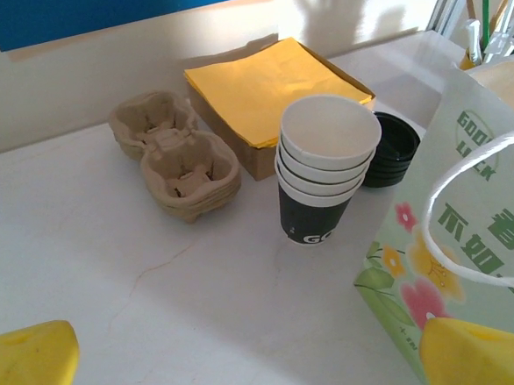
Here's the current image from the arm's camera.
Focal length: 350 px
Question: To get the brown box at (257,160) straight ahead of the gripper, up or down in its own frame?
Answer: Down

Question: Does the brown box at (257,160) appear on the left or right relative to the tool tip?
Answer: Right

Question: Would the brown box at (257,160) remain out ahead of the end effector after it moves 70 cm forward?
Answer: No

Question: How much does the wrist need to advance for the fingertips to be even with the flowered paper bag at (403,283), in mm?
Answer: 161 mm

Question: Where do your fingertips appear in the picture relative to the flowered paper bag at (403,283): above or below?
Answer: Below

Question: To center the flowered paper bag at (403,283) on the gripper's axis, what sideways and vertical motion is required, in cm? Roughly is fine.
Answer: 13 cm right and 11 cm down

